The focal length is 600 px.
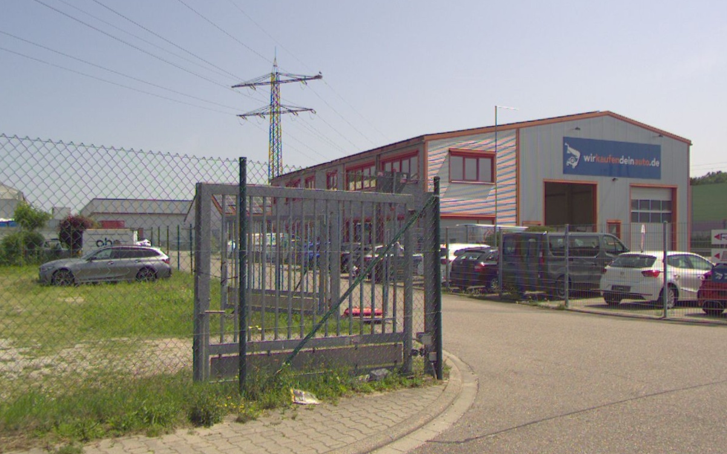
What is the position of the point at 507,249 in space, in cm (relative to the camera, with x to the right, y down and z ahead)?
(415, 66, 1824)

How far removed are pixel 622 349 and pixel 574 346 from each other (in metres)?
0.60

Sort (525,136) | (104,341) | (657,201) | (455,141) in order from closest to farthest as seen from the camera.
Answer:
(104,341) → (455,141) → (525,136) → (657,201)

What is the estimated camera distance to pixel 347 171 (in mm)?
39396

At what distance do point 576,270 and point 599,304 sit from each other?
3346 millimetres

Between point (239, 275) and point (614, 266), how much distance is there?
13994mm

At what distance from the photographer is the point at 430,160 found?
1242 inches

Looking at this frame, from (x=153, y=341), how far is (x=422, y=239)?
503cm

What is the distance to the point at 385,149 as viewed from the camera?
3425 cm

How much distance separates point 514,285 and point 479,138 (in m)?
16.5

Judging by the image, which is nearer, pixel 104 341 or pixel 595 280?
pixel 104 341

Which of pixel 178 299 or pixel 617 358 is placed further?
pixel 178 299

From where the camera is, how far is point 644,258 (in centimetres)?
1478

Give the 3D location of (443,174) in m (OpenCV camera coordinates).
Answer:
(4.04, -2.62, 31.91)

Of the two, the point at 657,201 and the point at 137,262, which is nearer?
the point at 137,262

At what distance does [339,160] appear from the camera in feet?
128

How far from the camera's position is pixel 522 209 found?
3461 cm

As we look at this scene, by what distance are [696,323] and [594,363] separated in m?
5.68

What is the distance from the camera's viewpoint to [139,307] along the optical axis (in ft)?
39.9

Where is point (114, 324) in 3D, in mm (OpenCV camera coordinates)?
(-4935, 1855, 11232)

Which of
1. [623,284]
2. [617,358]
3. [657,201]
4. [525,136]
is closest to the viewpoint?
[617,358]

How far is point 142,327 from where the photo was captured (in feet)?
35.1

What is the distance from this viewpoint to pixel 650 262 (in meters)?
14.6
